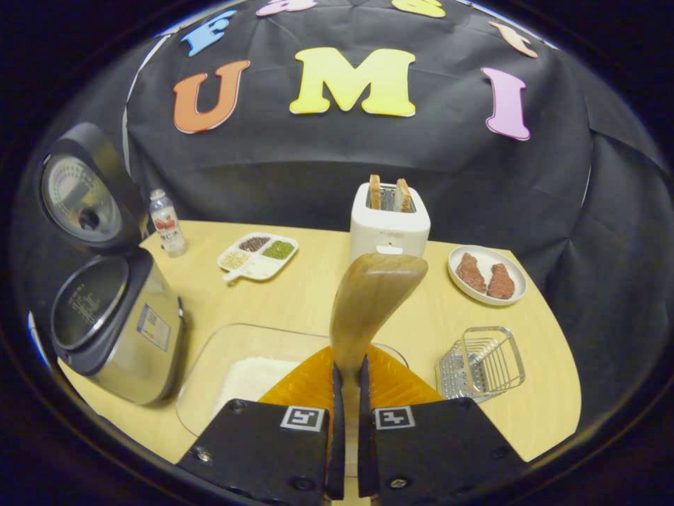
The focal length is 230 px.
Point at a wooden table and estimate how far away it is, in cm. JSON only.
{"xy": [312, 295], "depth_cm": 41.4}
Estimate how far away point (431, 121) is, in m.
0.499
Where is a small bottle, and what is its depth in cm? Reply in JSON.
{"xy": [166, 223], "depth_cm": 41.7}
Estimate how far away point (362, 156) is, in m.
0.586
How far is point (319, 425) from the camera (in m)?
0.057
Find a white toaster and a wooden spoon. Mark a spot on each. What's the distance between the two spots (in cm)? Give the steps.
White toaster: pixel (389, 225), depth ≈ 32.1 cm
Wooden spoon: pixel (375, 295), depth ≈ 8.6 cm
Gap in the image plane ≈ 8.9 cm
Depth gap = 32.1 - 8.6 = 23.5 cm
Straight-line distance = sqrt(gap in the image plane^2 + depth gap^2) = sqrt(8.9^2 + 23.5^2) = 25.1 cm
